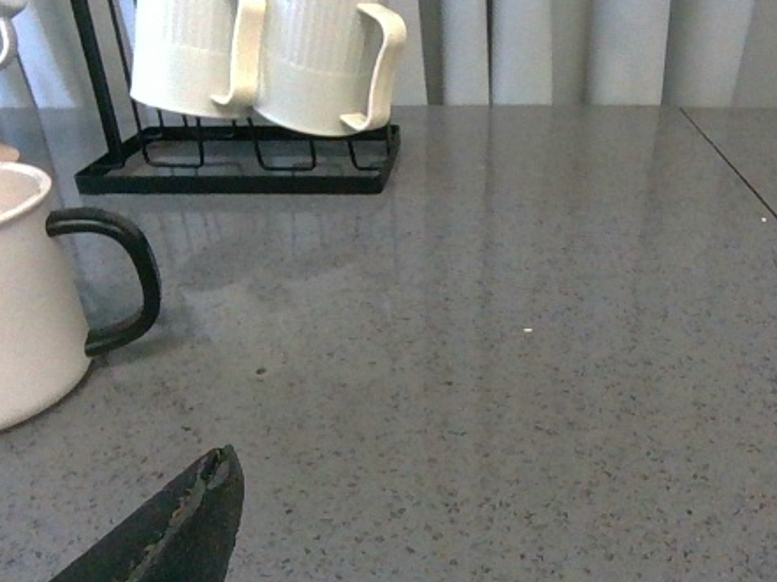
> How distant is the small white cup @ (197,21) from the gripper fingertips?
Something like 420 mm.
